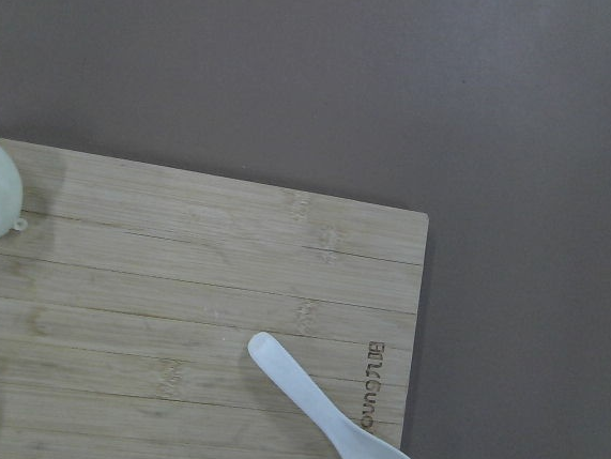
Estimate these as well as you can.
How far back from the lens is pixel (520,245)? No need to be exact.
approx. 14 inches
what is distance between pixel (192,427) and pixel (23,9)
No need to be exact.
approx. 11 inches
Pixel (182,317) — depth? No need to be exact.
approx. 11 inches
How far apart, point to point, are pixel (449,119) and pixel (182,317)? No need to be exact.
approx. 9 inches
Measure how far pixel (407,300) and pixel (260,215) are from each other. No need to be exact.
approx. 4 inches
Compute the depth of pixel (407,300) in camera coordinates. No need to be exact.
approx. 12 inches
